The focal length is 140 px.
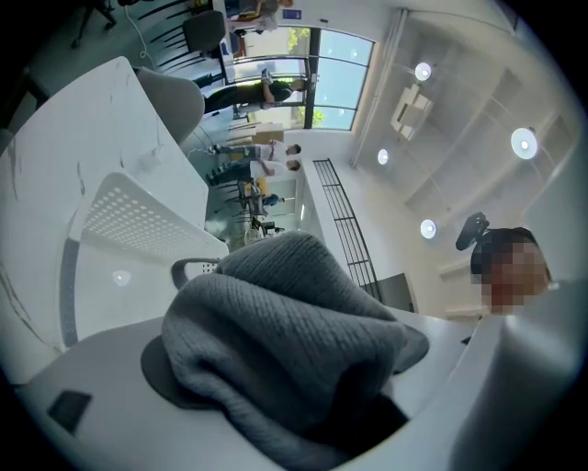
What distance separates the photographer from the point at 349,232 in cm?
450.1

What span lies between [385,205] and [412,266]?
246.7cm

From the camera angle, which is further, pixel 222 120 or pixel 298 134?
pixel 298 134

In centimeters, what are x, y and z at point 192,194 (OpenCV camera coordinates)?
(-47.2, -19.2, 55.0)

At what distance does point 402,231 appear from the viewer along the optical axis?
4392 mm

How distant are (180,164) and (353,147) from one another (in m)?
6.45

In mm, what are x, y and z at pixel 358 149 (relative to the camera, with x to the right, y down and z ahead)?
(2650, -3537, 4861)

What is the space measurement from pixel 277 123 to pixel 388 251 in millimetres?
5299

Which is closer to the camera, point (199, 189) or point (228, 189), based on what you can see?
point (199, 189)

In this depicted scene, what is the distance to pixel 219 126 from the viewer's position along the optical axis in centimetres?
250.8

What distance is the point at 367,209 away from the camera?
476.7 cm

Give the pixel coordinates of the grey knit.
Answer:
(294, 340)

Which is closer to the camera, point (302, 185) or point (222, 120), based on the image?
point (222, 120)

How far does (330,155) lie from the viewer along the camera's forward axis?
528.9cm

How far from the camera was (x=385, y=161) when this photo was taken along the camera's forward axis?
160.67 inches

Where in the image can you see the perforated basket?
[130, 221]

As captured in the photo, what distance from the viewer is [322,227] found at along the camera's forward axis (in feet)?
14.69

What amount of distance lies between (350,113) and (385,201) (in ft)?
11.79

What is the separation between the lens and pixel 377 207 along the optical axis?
4.78 metres
